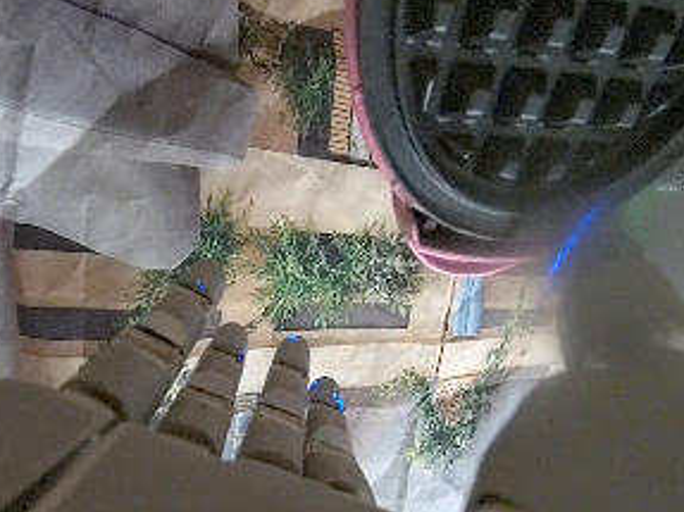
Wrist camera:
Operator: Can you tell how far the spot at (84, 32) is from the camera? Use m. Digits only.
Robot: 0.480
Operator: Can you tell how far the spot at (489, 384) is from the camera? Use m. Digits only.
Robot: 0.877
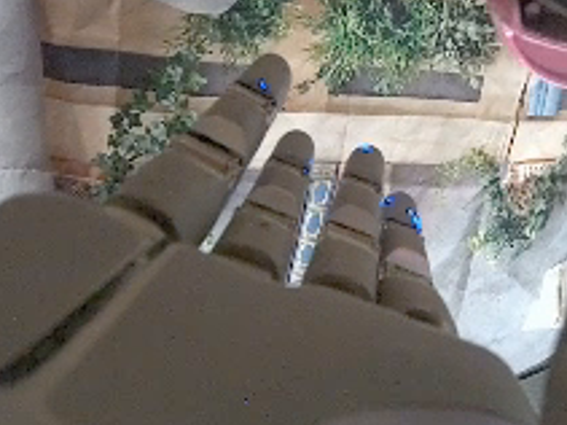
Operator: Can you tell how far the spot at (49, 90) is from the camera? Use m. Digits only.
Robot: 0.554
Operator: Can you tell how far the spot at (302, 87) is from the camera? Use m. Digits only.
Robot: 0.615
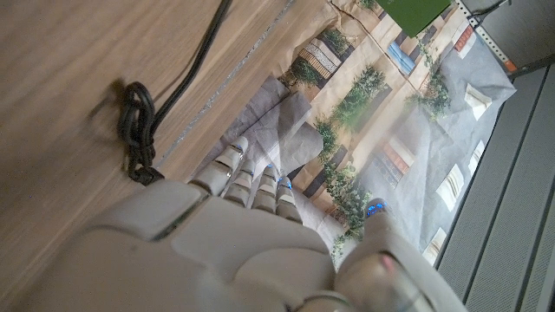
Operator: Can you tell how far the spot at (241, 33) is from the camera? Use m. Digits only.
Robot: 0.247
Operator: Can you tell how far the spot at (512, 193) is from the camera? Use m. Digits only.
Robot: 1.158
